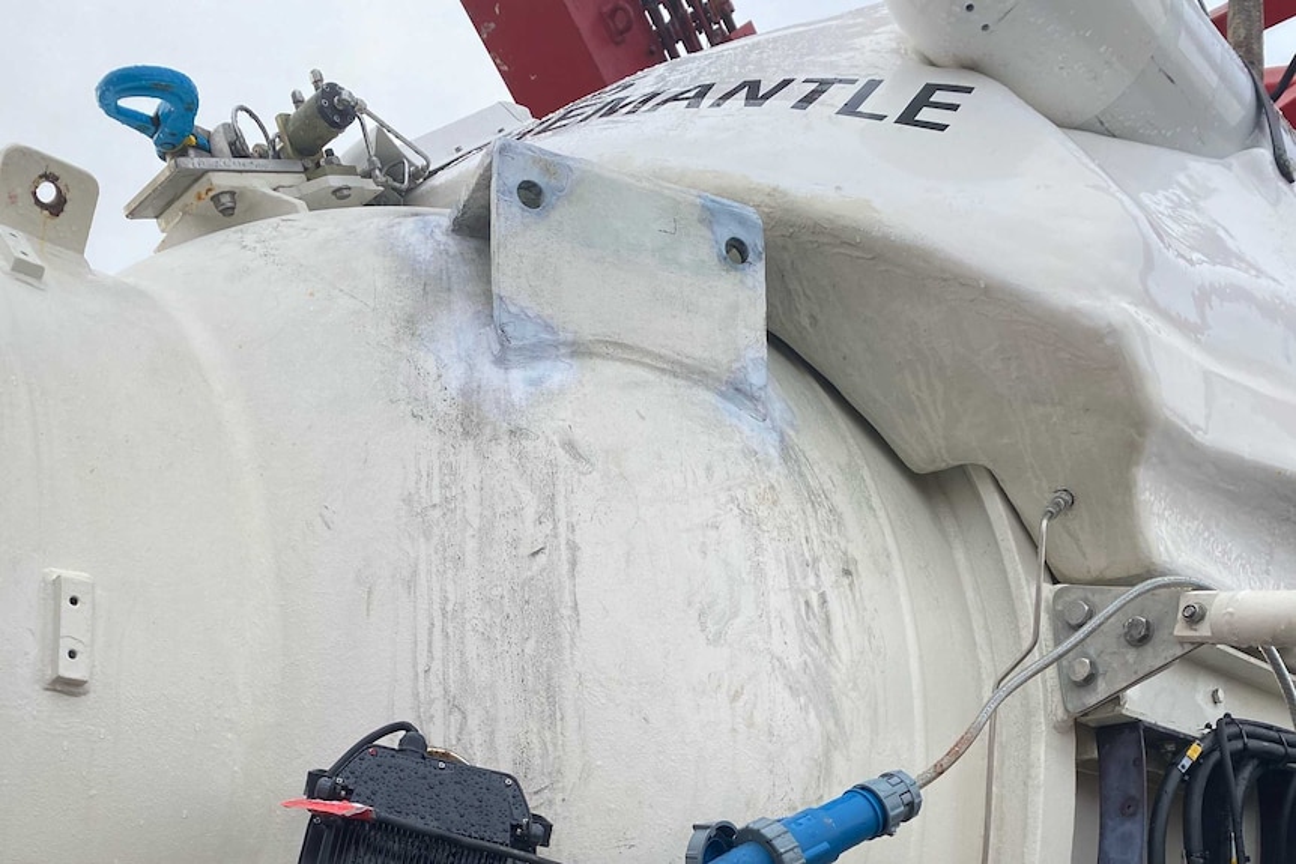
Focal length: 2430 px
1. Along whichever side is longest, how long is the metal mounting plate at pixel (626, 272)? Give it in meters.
0.381 m end to end.
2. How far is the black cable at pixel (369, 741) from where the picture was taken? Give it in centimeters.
It's 262.1 cm away.
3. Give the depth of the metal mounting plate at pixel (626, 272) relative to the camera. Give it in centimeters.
The depth is 308.2 cm.
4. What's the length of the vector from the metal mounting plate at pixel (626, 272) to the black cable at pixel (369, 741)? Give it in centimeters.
It comes to 75.7 cm.
